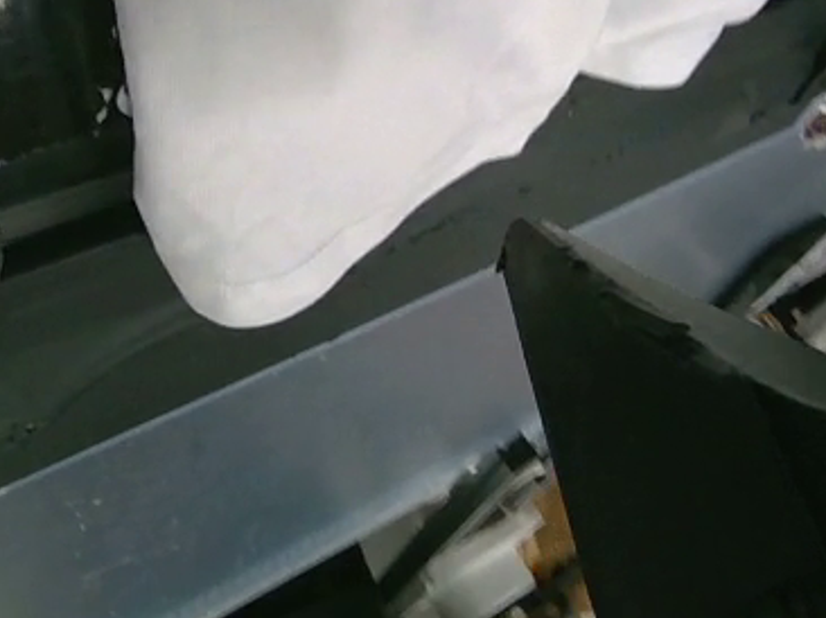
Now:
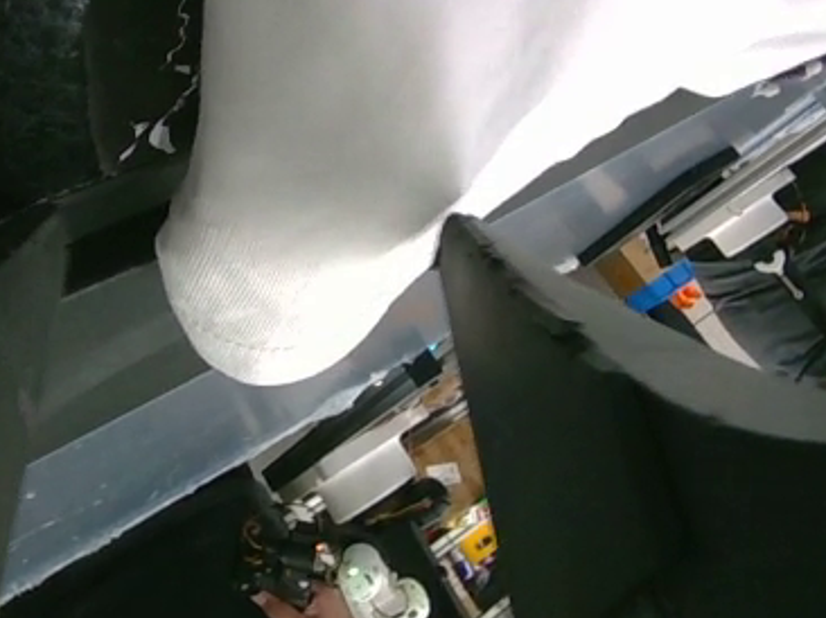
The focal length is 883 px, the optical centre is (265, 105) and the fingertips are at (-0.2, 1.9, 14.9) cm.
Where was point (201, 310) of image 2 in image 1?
[168, 244]
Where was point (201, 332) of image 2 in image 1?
[178, 272]
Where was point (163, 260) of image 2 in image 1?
[140, 208]
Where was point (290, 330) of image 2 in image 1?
[243, 256]
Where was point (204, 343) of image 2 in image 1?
[185, 286]
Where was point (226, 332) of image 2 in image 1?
[194, 268]
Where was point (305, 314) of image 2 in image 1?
[251, 232]
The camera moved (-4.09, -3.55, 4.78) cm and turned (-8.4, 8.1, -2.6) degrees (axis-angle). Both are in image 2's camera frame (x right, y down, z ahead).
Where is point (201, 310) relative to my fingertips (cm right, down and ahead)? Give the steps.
In image 1: (168, 244)
Lens distortion: small
Without the rotation = (168, 244) rotated by (8.4, -8.1, 2.6) degrees = (37, 108)
Shift in y = 108 - 310 = -202 px
Pixels from centre = 108 - 105 = 3 px
Depth = (focal length * move down - pixels from centre * move ahead) / shift = (883 * (-3.55) - 3 * 4.78) / (-202) = (-3134.65 - 14.34) / (-202) = -3148.99 / (-202) = 15.6 cm
Right of the camera = (x - centre x) * depth / focal length = (201 - 265) * 15.6 / 883 = -1.1 cm
Down from the camera = (y - centre y) * depth / focal length = (310 - 105) * 15.6 / 883 = 3.6 cm
From the fingertips = (right, down, depth) - fingertips = (-1.1, 3.6, 15.6) - (-0.2, 1.9, 14.9) = (-0.9, 1.7, 0.7) cm
Between the fingers? maybe
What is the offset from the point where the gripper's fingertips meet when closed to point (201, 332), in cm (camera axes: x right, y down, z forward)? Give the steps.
In image 1: (178, 272)
Lens distortion: small
Without the rotation = (178, 272) rotated by (8.4, -8.1, 2.6) degrees = (47, 136)
Shift in y = 136 - 332 = -196 px
Pixels from centre = 136 - 105 = 31 px
Depth = (focal length * move down - pixels from centre * move ahead) / shift = (883 * (-3.55) - 31 * 4.78) / (-196) = (-3134.65 - 148.18) / (-196) = -3282.83 / (-196) = 16.7 cm
Right of the camera = (x - centre x) * depth / focal length = (201 - 265) * 16.7 / 883 = -1.2 cm
Down from the camera = (y - centre y) * depth / focal length = (332 - 105) * 16.7 / 883 = 4.3 cm
From the fingertips = (right, down, depth) - fingertips = (-1.2, 4.3, 16.7) - (-0.2, 1.9, 14.9) = (-1.0, 2.4, 1.8) cm
Between the fingers? no
